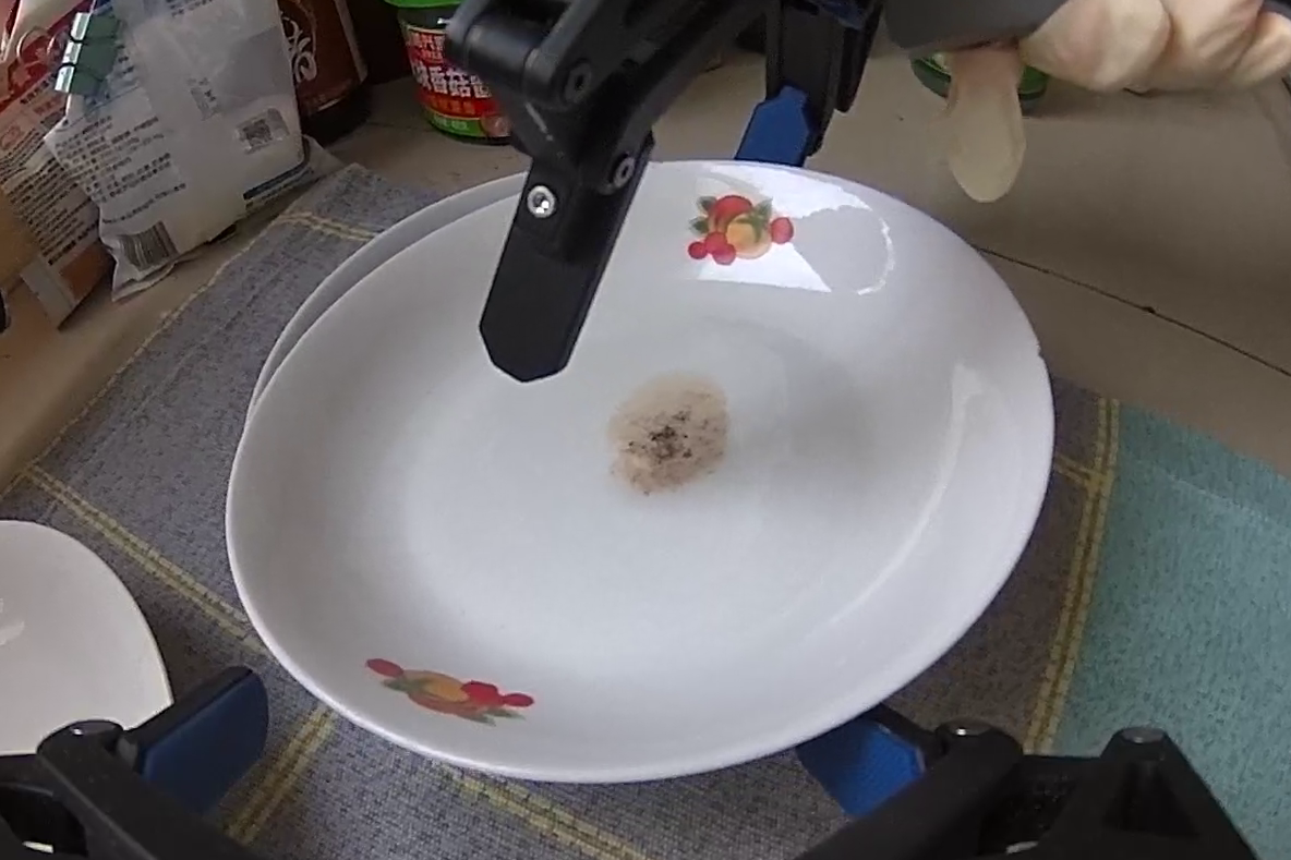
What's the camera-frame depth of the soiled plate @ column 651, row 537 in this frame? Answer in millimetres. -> Approx. 163 millimeters
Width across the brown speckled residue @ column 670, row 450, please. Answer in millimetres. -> Approx. 27 millimeters
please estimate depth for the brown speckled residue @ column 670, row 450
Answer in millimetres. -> Approx. 177 millimeters
